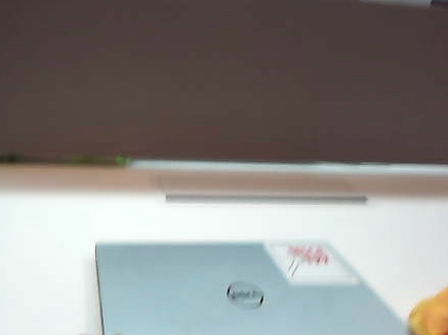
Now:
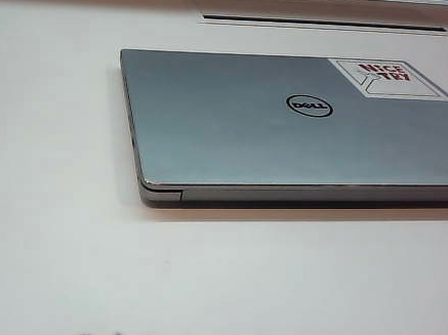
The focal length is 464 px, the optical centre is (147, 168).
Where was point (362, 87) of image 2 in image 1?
[288, 273]
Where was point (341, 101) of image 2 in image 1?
[272, 288]
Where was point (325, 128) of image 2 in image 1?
[257, 318]
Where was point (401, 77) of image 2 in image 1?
[321, 259]
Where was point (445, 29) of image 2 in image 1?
[367, 199]
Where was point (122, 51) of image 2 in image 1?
[96, 246]
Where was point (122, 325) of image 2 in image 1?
out of view
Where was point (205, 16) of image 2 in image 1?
[167, 197]
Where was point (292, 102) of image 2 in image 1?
[232, 291]
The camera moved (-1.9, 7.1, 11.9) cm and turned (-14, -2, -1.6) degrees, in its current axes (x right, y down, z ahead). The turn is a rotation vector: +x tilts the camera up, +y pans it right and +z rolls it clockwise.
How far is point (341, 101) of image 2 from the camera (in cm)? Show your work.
In image 1: (272, 288)
Lens distortion: small
Without the rotation = (272, 288) rotated by (14, 2, 1.6) degrees = (283, 176)
Shift in y = 176 - 101 = 75 px
Pixels from centre = 176 - 168 = 8 px
Depth = (focal length · move down - pixels from centre · move ahead) / shift = (464 · 7.1 - 8 · 11.9) / 75 = (3294.4 - 95.2) / 75 = 3199.2 / 75 = 42.7 cm
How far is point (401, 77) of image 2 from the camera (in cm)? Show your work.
In image 1: (321, 259)
Lens distortion: small
Without the rotation = (321, 259) rotated by (14, 2, 1.6) degrees = (335, 150)
Shift in y = 150 - 77 = 73 px
Pixels from centre = 150 - 168 = -18 px
Depth = (focal length · move down - pixels from centre · move ahead) / shift = (464 · 7.1 - (-18) · 11.9) / 73 = (3294.4 - (-214.2)) / 73 = 3508.6 / 73 = 48.1 cm
